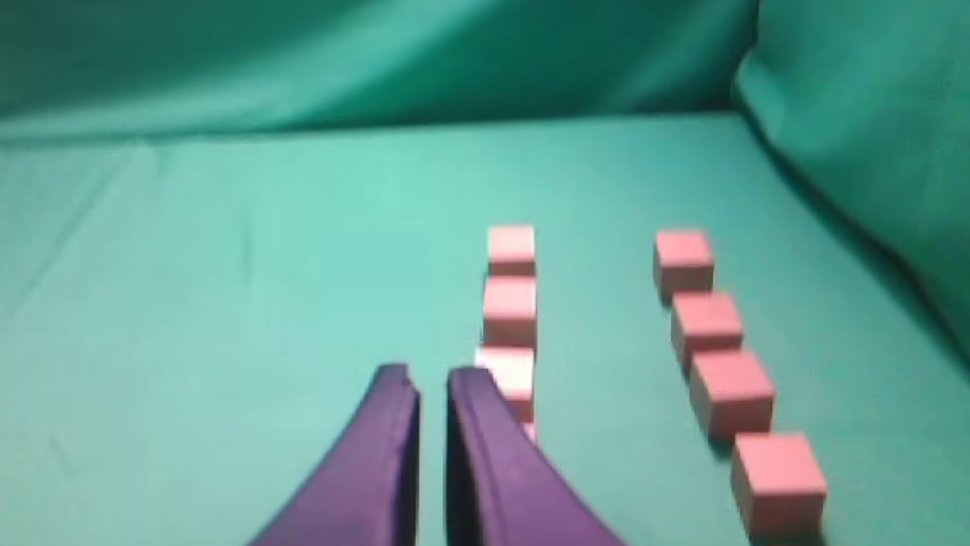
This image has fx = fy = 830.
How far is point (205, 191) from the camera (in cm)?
62.5
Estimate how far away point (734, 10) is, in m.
0.634
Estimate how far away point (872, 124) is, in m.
0.454
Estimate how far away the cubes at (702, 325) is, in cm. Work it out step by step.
Actual size ≈ 3.5 cm
Opposite edges: (672, 337), (739, 312)
Apparent size = √((739 − 672)² + (337 − 312)²) = 72 px
Distance from the camera = focal length × actual size / apparent size = 830 × 3.5 / 72 = 40.3 cm
